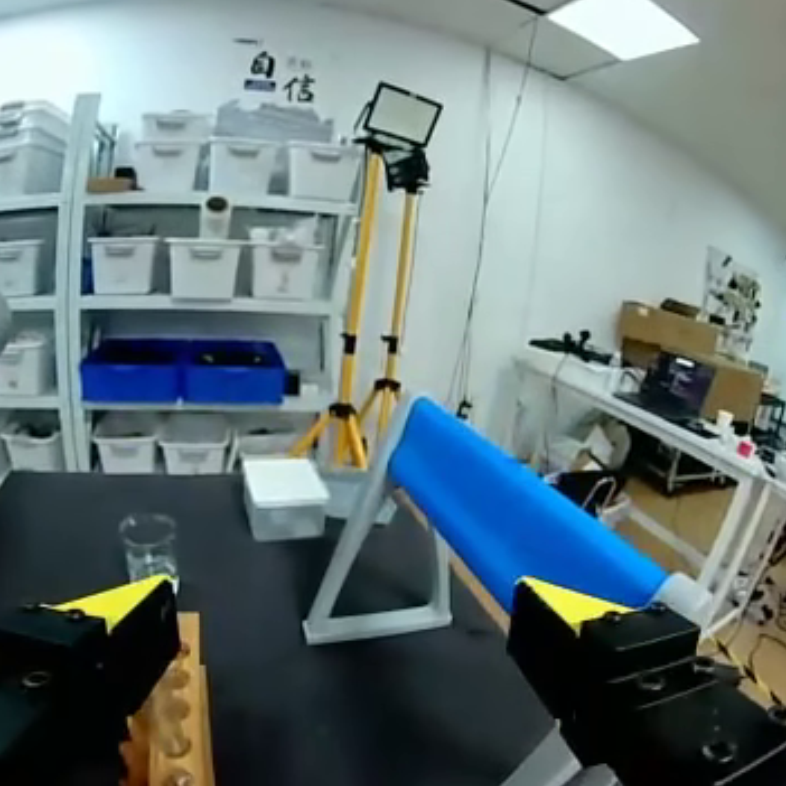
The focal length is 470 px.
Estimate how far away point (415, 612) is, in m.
0.49
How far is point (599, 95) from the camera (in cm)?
233.1
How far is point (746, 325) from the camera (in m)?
3.36
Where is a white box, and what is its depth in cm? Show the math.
Location: (285, 493)
Edge pixels: (245, 500), (328, 500)
Apparent span = 328 − 245 = 83 px
True span ≈ 11.0 cm
Distance from the camera = focal length × true span ÷ apparent span = 470 × 11.0 ÷ 83 = 62.3 cm
